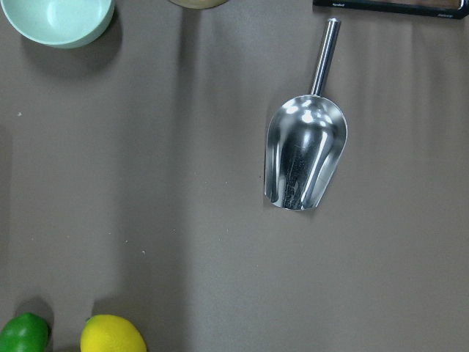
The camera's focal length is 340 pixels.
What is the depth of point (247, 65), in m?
0.461
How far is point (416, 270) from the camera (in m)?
0.458
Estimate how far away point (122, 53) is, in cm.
45.8
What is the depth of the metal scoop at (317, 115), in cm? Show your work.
Real size ≈ 8.2 cm
Edge pixels: (284, 104), (346, 126)
Apparent size = √((346 - 284)² + (126 - 104)²) = 66 px
Depth = focal length · real size / apparent size = 340 · 8.2 / 66 = 42.2 cm
